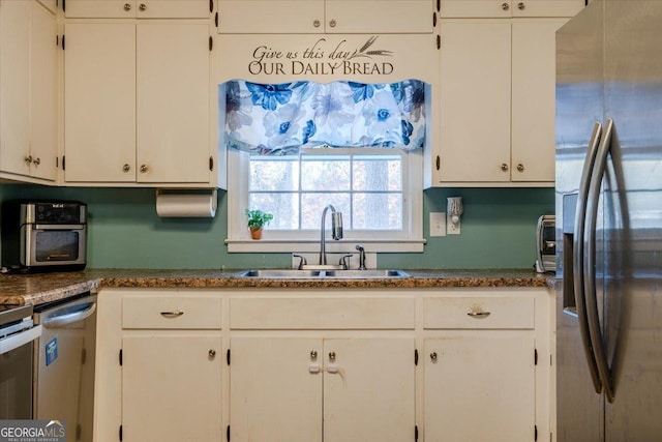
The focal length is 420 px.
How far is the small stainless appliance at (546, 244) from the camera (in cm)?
213.7
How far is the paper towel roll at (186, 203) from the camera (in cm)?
228.9
